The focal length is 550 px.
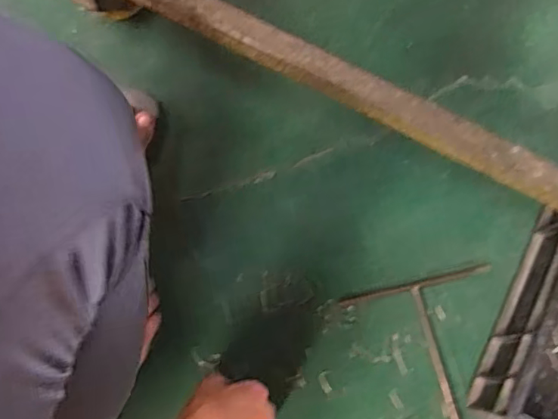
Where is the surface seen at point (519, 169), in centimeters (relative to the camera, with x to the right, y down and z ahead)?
(24.0, -3.9, 56.4)

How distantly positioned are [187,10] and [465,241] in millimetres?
445

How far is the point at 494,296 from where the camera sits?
703 mm

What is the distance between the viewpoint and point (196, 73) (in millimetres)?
747

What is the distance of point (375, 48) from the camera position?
0.774m

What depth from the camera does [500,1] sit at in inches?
31.63

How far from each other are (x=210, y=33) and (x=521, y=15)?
472 mm

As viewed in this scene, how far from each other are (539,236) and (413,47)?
303 millimetres

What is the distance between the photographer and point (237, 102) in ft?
2.425

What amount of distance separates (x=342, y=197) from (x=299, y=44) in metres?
0.221

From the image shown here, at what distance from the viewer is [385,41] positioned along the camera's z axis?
77.6 centimetres

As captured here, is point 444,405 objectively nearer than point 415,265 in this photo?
Yes

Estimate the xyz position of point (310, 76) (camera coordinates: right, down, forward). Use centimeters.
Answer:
(3.2, -13.8, 58.1)

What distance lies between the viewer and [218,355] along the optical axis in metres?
0.646

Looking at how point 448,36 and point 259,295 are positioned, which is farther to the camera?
point 448,36

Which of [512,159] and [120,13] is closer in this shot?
[512,159]

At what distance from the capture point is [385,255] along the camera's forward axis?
0.721m

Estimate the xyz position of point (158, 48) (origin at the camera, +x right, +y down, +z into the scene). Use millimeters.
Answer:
(-163, -217, 744)

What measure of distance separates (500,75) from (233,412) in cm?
56.8

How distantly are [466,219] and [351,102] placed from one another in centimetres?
25.4

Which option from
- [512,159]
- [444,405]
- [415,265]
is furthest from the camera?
[415,265]

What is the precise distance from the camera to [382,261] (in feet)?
2.365

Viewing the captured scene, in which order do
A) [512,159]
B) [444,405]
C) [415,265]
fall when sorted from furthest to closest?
[415,265] > [444,405] > [512,159]
